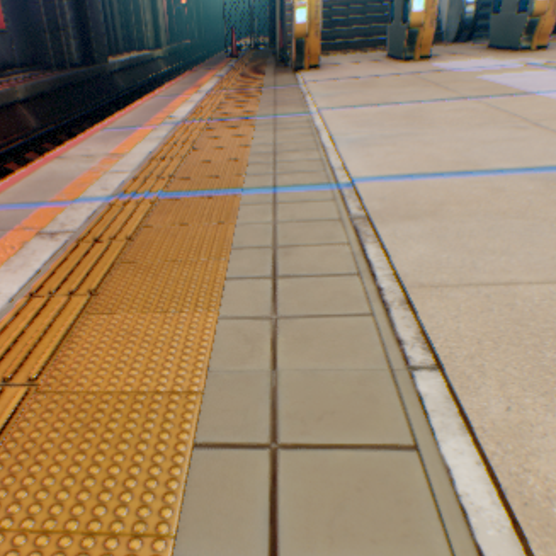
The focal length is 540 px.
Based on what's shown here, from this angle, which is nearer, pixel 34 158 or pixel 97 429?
pixel 97 429

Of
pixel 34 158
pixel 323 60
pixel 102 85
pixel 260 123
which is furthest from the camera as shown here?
pixel 102 85

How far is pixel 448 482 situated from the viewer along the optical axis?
1.17m

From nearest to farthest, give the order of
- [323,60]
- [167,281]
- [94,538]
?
[94,538], [167,281], [323,60]

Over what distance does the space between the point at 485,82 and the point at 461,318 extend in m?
6.39

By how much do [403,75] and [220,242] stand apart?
23.5ft

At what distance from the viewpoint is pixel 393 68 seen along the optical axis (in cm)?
1008

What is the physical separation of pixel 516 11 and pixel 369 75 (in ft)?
12.4

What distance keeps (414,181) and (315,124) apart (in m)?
2.39

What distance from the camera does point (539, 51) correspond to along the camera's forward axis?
10.9 metres

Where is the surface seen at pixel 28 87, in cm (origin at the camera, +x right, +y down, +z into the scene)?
(-679, -505, 1466)

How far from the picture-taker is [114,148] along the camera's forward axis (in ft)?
16.8

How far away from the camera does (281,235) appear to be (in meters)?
2.67

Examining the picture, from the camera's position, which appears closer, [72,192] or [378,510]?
[378,510]

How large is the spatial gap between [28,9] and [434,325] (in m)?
24.4

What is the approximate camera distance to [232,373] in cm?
157

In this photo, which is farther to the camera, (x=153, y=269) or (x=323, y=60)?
(x=323, y=60)

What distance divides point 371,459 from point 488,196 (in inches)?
83.0

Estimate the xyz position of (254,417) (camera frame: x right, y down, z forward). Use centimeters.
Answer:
(-7, 37, 138)

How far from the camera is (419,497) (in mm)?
1132

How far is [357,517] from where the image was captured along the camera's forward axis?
3.53 ft

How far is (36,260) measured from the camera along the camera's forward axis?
97.1 inches

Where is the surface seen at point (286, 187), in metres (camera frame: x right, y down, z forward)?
(0.03, -0.52, 3.46)
